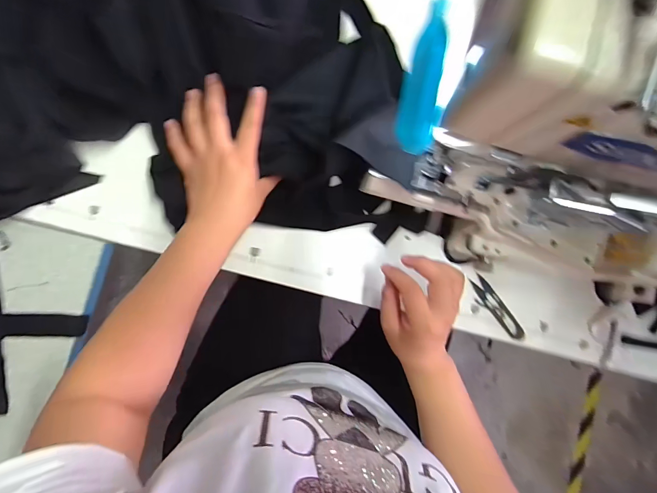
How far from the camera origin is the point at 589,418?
1.258 meters

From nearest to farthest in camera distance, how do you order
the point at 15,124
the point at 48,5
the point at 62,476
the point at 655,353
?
the point at 62,476 → the point at 48,5 → the point at 15,124 → the point at 655,353

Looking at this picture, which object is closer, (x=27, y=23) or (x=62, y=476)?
(x=62, y=476)

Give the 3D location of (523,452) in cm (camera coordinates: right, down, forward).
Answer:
(74.0, 78.5, 137.1)

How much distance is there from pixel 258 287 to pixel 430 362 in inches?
11.17

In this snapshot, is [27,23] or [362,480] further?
[27,23]

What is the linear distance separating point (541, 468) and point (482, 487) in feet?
4.303

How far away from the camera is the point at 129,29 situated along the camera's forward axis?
0.354 meters

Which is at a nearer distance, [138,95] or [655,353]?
[138,95]

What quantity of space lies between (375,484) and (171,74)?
0.437 metres

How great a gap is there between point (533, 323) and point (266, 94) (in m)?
0.443

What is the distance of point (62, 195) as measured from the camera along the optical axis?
0.418 metres

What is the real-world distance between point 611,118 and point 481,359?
1355mm

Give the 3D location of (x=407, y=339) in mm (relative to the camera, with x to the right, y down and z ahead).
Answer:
(83, 98, 377)

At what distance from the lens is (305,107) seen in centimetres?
40.7

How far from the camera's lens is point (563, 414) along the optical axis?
4.208 feet

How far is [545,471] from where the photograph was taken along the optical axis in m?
1.355

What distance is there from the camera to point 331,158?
0.427m

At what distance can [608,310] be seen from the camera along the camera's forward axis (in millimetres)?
495

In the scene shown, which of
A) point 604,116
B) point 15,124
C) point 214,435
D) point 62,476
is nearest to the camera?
point 604,116

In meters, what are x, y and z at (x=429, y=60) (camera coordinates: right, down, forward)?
(0.062, -0.114, 0.219)

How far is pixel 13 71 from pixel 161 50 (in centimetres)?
15.8

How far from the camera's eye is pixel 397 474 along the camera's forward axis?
0.306 metres
